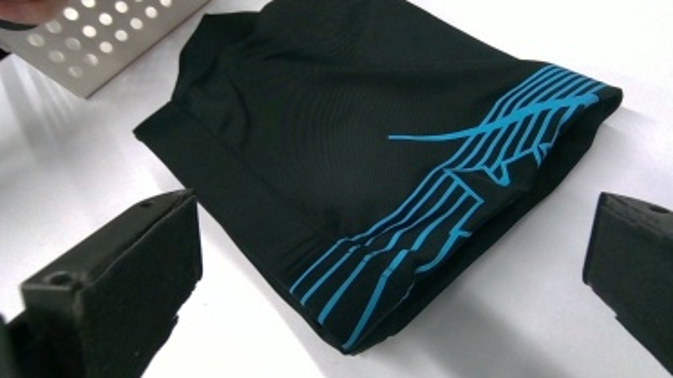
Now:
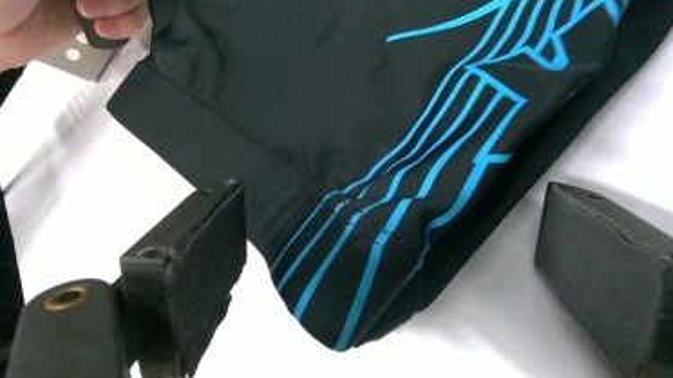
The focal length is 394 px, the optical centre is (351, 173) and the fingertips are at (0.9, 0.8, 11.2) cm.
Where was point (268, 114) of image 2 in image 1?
[286, 171]
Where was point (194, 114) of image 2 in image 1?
[222, 157]
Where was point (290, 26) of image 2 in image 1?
[314, 108]
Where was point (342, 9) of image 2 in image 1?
[355, 107]
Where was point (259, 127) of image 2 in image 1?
[277, 179]
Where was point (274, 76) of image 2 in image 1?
[295, 142]
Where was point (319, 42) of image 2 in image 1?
[333, 126]
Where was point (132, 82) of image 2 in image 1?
[165, 118]
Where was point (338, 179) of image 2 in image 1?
[347, 229]
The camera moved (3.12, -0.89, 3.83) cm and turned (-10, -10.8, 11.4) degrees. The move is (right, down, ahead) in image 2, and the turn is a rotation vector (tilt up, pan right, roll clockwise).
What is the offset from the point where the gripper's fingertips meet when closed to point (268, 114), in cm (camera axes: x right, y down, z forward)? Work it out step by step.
In image 1: (286, 171)
Lens distortion: small
With the camera's turn undone = (286, 171) rotated by (10, 10.8, -11.4) degrees = (354, 108)
Disparity in x = 354 - 268 = 86 px
Pixels from centre = 354 - 351 = 3 px
Depth = (focal length * move right - pixels from centre * move ahead) / disparity = (394 * 3.12 - 3 * 3.83) / 86 = (1229.28 - 11.49) / 86 = 1217.79 / 86 = 14.2 cm
Right of the camera = (x - centre x) * depth / focal length = (268 - 351) * 14.2 / 394 = -3.0 cm
Down from the camera = (y - centre y) * depth / focal length = (114 - 173) * 14.2 / 394 = -2.1 cm
From the fingertips = (right, down, depth) - fingertips = (-3.0, -2.1, 14.2) - (0.9, 0.8, 11.2) = (-3.9, -2.9, 3.0) cm
Between the fingers? no
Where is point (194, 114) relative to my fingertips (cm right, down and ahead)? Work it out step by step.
In image 1: (222, 157)
Lens distortion: small
With the camera's turn undone = (222, 157) rotated by (10, 10.8, -11.4) degrees = (291, 108)
Disparity in x = 291 - 194 = 97 px
Pixels from centre = 291 - 351 = -60 px
Depth = (focal length * move right - pixels from centre * move ahead) / disparity = (394 * 3.12 - (-60) * 3.83) / 97 = (1229.28 - (-229.8)) / 97 = 1459.08 / 97 = 15.0 cm
Right of the camera = (x - centre x) * depth / focal length = (194 - 351) * 15.0 / 394 = -6.0 cm
Down from the camera = (y - centre y) * depth / focal length = (114 - 173) * 15.0 / 394 = -2.2 cm
From the fingertips = (right, down, depth) - fingertips = (-6.0, -2.2, 15.0) - (0.9, 0.8, 11.2) = (-6.9, -3.0, 3.8) cm
Between the fingers? no
